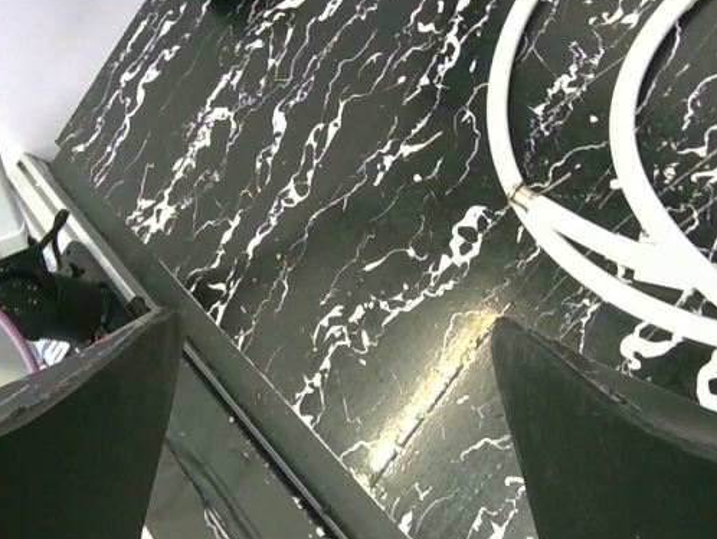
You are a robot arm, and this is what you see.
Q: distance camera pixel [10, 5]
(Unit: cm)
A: approx. 61.7 cm
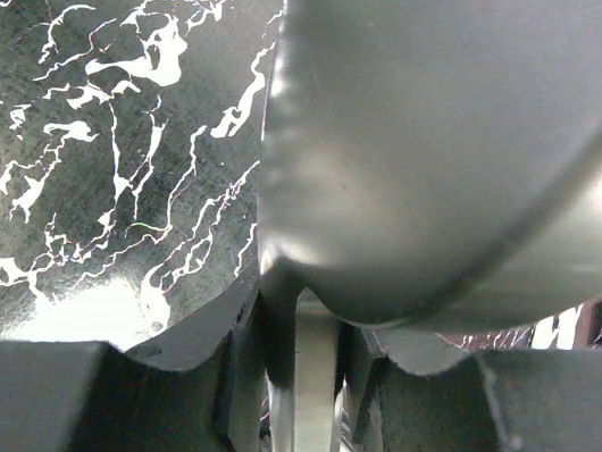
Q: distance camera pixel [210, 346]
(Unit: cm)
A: approx. 7.3 cm
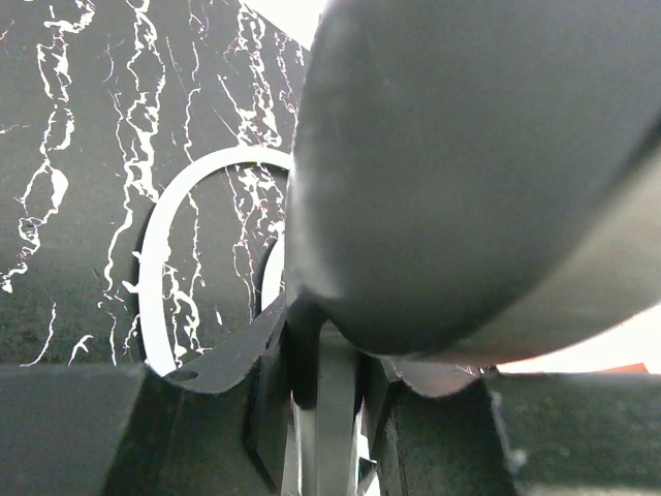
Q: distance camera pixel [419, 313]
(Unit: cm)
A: approx. 6.2 cm
